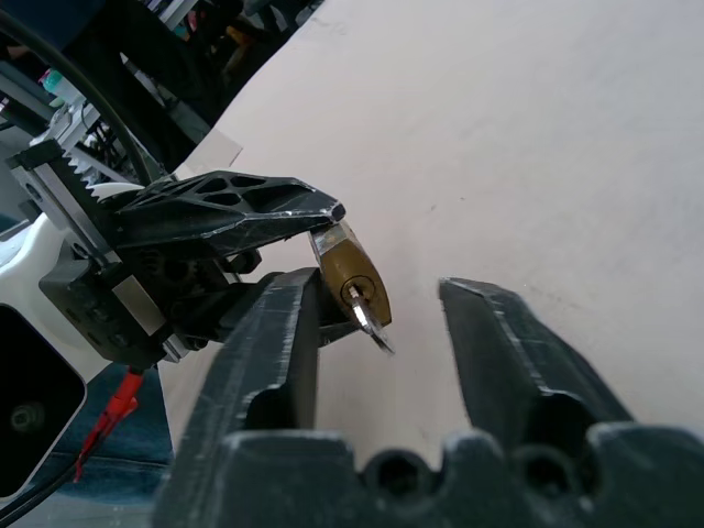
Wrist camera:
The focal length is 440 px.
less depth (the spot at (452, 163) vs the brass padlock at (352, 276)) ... the brass padlock at (352, 276)
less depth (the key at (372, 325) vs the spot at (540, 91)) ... the key at (372, 325)
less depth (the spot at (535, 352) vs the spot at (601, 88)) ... the spot at (535, 352)
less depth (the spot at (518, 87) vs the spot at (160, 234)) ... the spot at (160, 234)
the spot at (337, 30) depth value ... 45.5 cm
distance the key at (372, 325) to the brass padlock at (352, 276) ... 1.3 cm
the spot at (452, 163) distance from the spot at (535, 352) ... 19.4 cm
